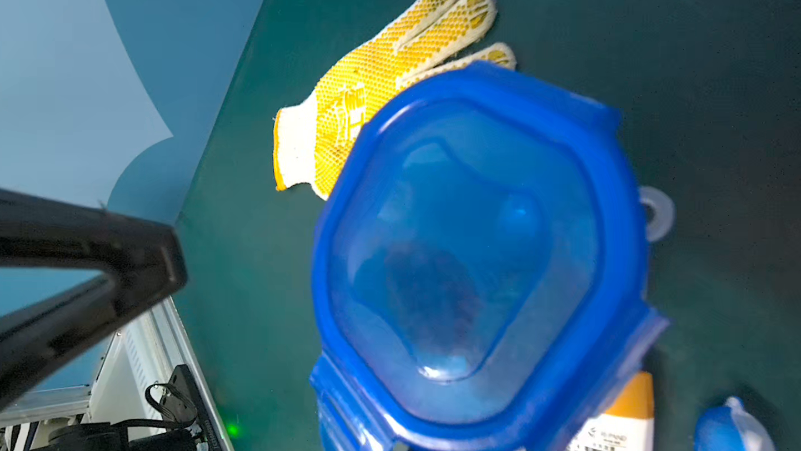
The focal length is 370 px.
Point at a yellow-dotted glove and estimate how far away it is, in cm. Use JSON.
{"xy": [446, 20], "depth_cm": 26.7}
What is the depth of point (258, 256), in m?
0.386
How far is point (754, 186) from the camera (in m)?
0.166
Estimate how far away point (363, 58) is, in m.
0.315
